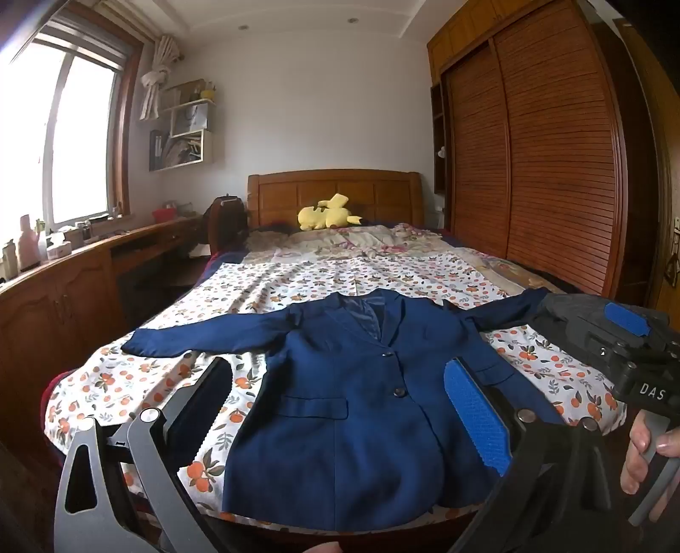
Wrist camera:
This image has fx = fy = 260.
> From where the camera stands, is the yellow plush toy at (327,213) or the louvred wardrobe at (531,170) closer? Format: JSON
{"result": "louvred wardrobe"}
> From where the camera stands, is the navy blue blazer at (340,417) or the wooden headboard at (334,188) closer? Format: JSON
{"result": "navy blue blazer"}
> From where the camera stands, is the flowered bedsheet at (140,383) or point (512,275) closer? Format: JSON
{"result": "flowered bedsheet at (140,383)"}
